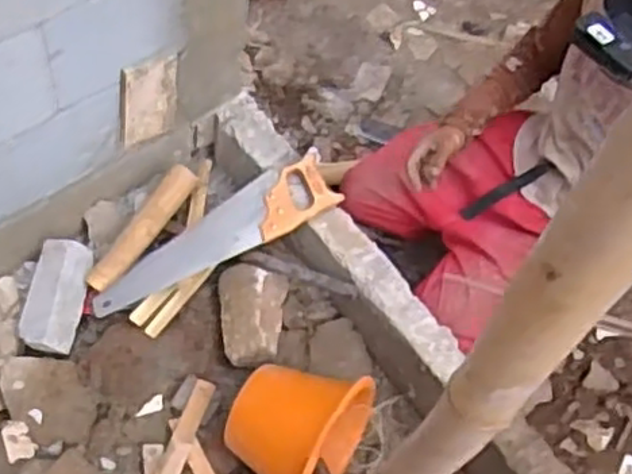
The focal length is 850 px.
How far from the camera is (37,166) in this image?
4.516 ft

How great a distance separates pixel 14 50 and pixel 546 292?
0.885 metres

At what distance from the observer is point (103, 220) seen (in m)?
1.582

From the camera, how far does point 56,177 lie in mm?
1415

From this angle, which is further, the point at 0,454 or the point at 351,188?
the point at 351,188

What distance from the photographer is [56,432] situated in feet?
4.601

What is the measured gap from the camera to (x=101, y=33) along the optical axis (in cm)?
124.7

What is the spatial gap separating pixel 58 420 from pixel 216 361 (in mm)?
300

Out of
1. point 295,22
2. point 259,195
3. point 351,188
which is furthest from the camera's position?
point 295,22

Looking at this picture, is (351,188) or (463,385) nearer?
(463,385)

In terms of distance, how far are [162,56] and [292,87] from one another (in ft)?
2.317

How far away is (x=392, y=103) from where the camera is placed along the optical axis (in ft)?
6.664

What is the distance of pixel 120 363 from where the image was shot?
58.00 inches

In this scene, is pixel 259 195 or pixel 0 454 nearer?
pixel 0 454

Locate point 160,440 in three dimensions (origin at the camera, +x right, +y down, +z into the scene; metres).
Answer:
(-0.264, 0.346, 1.408)

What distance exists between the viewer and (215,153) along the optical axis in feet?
5.535

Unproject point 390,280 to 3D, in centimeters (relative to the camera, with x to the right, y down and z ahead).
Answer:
(12.6, 7.5, 148.4)

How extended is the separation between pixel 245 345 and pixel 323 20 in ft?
3.368

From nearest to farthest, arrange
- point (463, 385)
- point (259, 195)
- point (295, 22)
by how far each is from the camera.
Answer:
point (463, 385)
point (259, 195)
point (295, 22)

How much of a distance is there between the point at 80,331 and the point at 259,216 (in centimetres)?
38.1

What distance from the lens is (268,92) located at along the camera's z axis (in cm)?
200.9

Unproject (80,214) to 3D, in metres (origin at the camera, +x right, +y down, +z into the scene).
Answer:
(-0.437, -0.043, 1.549)

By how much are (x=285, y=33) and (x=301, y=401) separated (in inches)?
44.16
